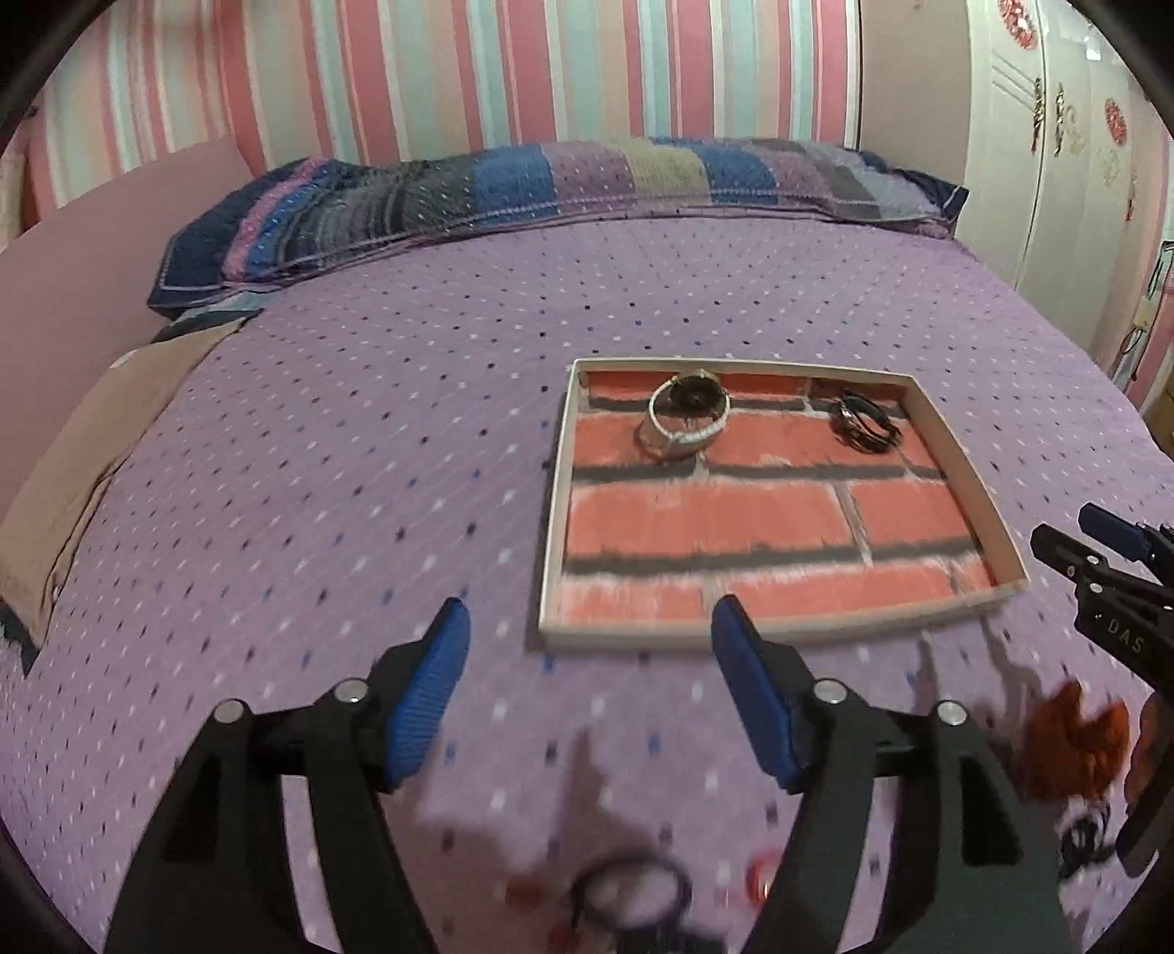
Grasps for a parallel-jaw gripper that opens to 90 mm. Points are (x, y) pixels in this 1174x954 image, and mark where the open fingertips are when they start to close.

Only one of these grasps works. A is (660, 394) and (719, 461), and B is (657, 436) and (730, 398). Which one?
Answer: A

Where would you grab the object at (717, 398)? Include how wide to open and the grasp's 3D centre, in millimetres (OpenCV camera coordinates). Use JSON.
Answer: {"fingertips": [[643, 405], [737, 445]], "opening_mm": 84, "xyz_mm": [78, -44, 345]}

